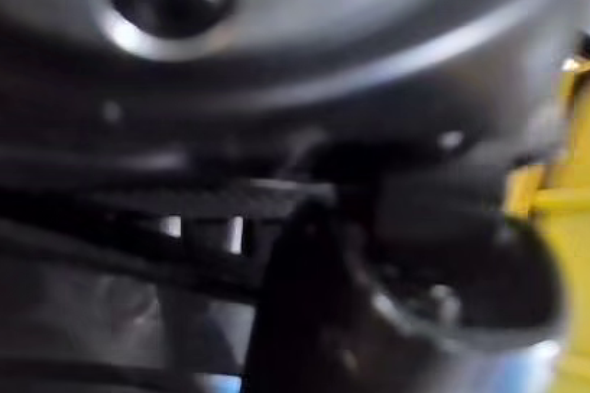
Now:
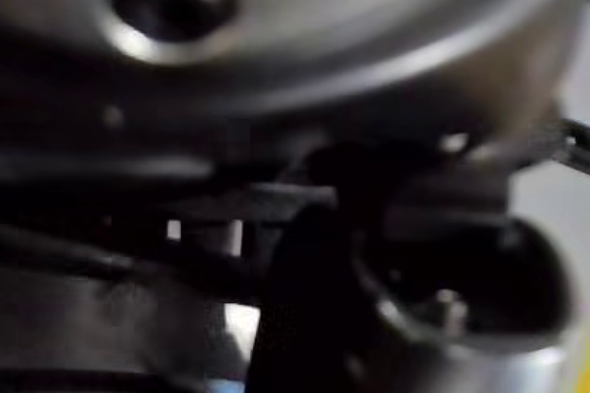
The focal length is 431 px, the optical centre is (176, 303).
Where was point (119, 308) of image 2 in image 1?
moved
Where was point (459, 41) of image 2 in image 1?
moved
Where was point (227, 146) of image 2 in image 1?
on the gripper
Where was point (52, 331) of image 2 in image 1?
moved
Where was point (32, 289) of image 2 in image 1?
moved
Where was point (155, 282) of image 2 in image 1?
moved
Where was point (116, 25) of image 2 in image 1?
moved
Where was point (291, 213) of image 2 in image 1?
on the gripper
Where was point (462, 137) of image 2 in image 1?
on the gripper
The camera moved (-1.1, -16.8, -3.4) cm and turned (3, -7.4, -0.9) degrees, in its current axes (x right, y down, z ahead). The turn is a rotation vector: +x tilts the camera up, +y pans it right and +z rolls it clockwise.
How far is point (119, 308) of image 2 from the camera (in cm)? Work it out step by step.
Match in image 1: it moved, so can't triangulate
Estimated depth ≈ 10.5 cm
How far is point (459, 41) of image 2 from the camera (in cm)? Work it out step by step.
Match in image 1: it moved, so can't triangulate
Estimated depth ≈ 4.2 cm
